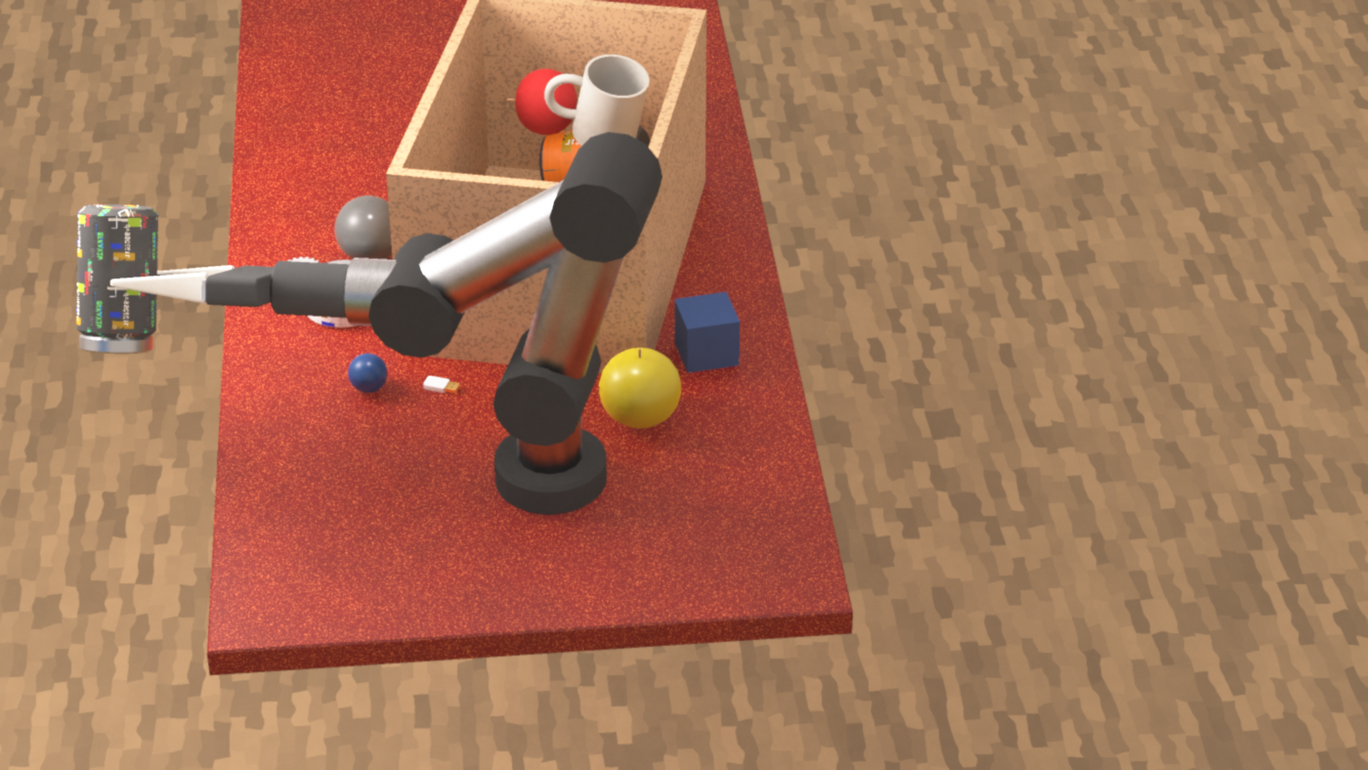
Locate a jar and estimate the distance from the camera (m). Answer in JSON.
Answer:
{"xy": [110, 258], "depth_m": 2.717}

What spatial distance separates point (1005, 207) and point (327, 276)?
213.9 cm

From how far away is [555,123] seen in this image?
10.061ft

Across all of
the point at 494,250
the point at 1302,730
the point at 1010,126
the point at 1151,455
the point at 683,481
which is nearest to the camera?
the point at 494,250

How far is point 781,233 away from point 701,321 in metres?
1.702

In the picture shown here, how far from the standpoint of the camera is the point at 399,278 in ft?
8.774

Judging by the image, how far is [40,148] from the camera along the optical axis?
4.803 m

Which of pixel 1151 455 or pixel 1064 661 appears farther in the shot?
pixel 1151 455

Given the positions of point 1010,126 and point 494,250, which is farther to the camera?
point 1010,126

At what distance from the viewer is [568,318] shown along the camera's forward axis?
262.5cm

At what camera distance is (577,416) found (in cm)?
267.4

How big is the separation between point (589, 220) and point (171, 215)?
87.83 inches

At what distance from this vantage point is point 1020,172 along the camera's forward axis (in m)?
4.744

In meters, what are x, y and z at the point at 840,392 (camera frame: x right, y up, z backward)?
(0.234, -0.011, -4.252)

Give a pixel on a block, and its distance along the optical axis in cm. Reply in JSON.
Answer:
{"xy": [706, 332], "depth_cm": 290.9}

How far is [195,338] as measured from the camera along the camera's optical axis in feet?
14.309

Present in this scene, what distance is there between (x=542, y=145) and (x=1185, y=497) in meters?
1.362

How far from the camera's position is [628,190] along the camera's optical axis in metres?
2.530

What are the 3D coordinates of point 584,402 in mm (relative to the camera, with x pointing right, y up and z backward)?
(-94, -16, -2693)
